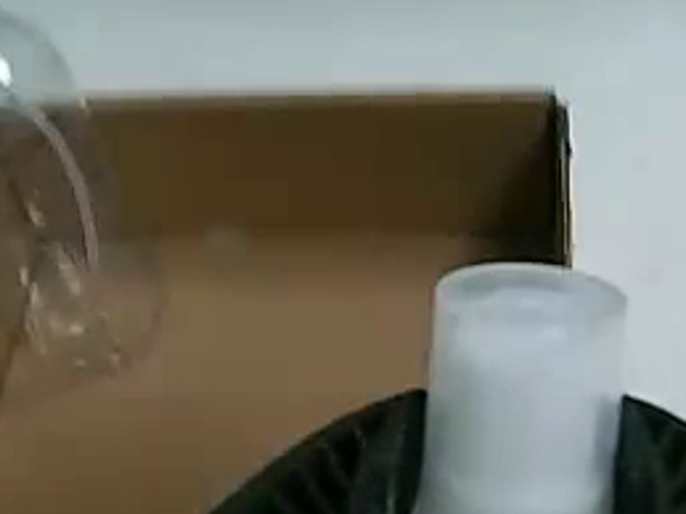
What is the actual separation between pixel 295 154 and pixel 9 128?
8.2cm

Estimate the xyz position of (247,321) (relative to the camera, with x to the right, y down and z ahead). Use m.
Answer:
(-0.026, 0.018, 0.349)

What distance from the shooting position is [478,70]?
1.322 ft

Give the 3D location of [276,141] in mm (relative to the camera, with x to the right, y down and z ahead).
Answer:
(-17, -31, 328)

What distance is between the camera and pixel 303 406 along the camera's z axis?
0.328 meters

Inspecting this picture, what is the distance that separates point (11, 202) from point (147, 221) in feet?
0.254

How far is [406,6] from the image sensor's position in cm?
42.7

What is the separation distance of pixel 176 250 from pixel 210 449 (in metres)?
0.069

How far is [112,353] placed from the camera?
0.341 m

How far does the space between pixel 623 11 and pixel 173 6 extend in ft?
0.516

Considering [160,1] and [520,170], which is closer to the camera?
[520,170]

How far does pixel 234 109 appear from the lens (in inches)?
12.68

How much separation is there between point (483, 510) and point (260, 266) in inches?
9.23

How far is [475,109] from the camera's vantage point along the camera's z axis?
30.7 centimetres

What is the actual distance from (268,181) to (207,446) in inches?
2.92

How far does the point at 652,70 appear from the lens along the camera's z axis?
393 mm

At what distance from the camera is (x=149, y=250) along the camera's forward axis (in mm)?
361

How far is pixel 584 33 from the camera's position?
409mm

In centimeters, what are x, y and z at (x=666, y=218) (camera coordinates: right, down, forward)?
(9.6, -1.2, 35.1)
